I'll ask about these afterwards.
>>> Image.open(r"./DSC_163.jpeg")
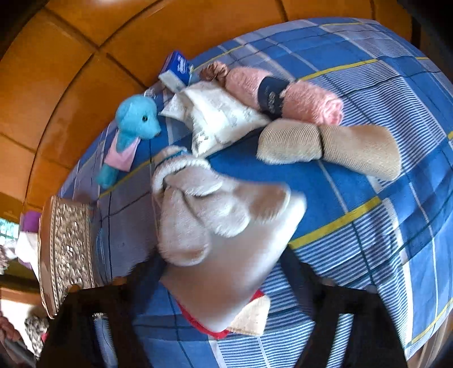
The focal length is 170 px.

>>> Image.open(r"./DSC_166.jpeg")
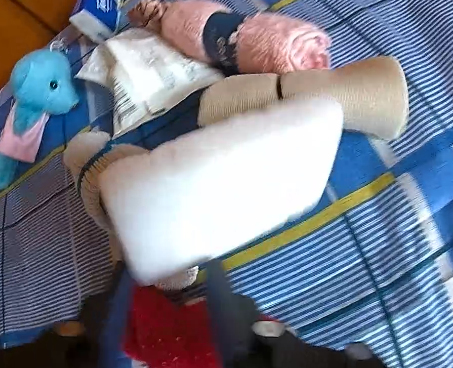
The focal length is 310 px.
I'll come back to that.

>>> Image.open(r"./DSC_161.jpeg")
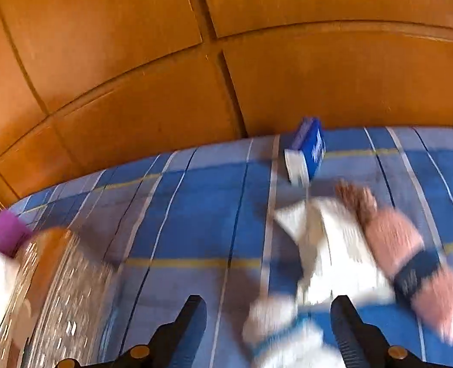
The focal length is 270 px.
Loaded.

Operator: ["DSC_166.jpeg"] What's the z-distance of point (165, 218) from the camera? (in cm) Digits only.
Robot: 10.4
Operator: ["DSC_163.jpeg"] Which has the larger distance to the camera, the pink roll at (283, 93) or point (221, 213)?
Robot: pink roll at (283, 93)
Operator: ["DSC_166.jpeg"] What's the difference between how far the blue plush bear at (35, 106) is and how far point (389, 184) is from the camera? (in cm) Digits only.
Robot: 9.9
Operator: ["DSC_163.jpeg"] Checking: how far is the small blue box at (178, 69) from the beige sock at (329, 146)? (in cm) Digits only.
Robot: 24.2
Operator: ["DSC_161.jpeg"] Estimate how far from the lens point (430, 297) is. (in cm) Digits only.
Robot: 13.4
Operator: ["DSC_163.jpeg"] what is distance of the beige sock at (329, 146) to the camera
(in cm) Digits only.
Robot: 9.3
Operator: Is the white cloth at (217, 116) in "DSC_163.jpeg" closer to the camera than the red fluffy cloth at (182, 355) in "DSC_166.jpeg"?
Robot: Nope
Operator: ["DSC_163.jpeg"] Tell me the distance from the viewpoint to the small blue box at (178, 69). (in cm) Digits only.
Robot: 20.8
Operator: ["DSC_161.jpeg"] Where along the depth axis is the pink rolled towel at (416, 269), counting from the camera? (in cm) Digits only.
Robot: 15.3
